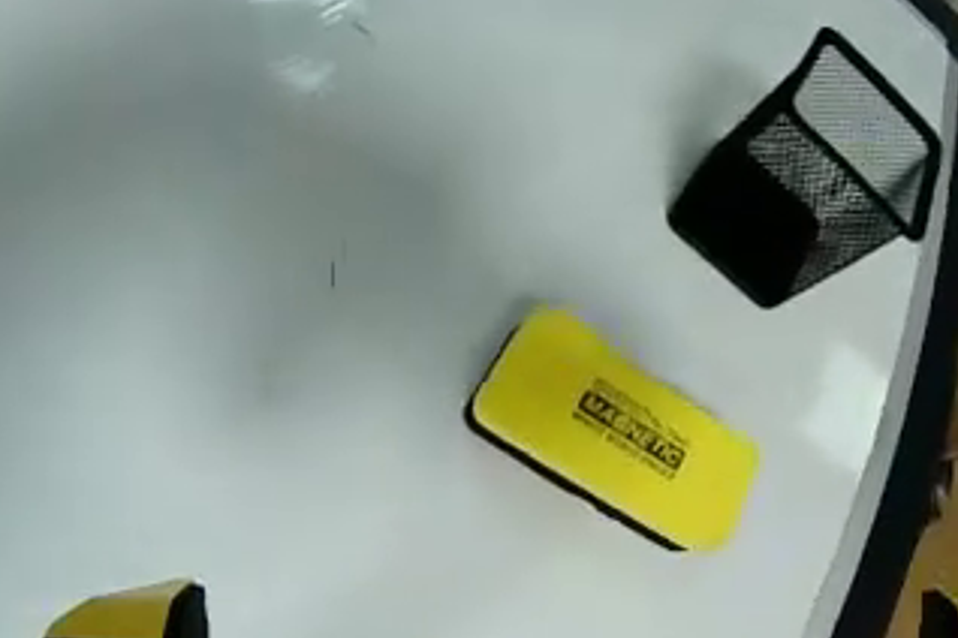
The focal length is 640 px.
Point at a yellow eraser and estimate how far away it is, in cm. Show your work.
Location: (564, 401)
Edge pixels: (581, 493), (655, 382)
Apparent size = √((655 − 581)² + (493 − 382)²) = 133 px
True size ≈ 5.0 cm
Depth = focal length × true size / apparent size = 640 × 5.0 / 133 = 24.1 cm
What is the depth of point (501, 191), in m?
0.271
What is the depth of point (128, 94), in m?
0.222
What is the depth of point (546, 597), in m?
0.224
